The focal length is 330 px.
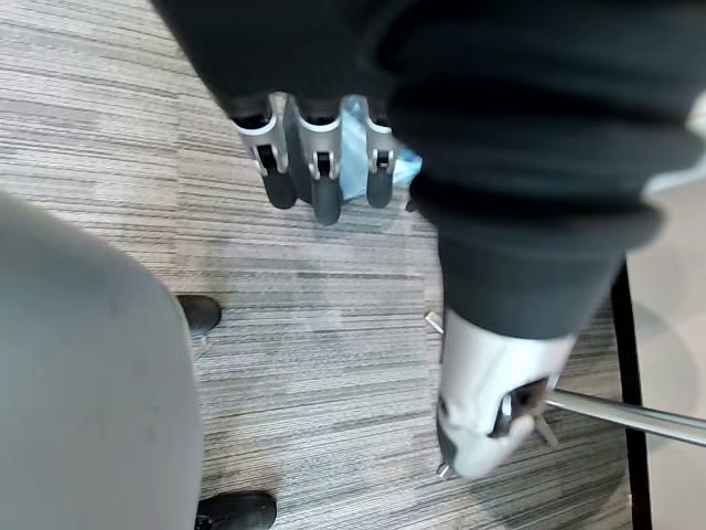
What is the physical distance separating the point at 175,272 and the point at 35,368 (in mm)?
491

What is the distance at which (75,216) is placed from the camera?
0.483 metres

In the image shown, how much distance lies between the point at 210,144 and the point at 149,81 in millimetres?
128

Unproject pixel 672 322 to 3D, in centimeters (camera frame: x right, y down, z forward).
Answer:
(74.5, 12.1, 82.0)

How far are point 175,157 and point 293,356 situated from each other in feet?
1.262

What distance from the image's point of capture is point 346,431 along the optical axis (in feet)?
2.017

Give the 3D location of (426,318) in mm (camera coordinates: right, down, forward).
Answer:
(129, 96, 712)

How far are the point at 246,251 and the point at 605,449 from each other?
1048 mm

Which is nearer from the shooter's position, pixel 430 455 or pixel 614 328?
pixel 430 455

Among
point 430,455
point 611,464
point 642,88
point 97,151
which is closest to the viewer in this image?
point 642,88

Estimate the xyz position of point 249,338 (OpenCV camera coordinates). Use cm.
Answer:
(-19.5, 10.9, 56.3)

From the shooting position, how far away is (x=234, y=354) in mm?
549

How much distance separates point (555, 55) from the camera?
1.62 inches

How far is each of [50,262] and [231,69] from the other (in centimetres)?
8.5

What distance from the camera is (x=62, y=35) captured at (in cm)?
50.0

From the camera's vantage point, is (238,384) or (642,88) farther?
(238,384)

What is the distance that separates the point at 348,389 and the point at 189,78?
611mm

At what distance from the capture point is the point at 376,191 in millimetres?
163

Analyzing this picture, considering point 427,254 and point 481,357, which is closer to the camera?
point 481,357

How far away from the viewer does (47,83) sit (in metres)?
0.486

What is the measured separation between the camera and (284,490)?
1.831 ft

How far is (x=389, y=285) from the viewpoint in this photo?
27.17 inches

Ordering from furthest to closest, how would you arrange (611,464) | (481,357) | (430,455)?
(611,464) → (430,455) → (481,357)
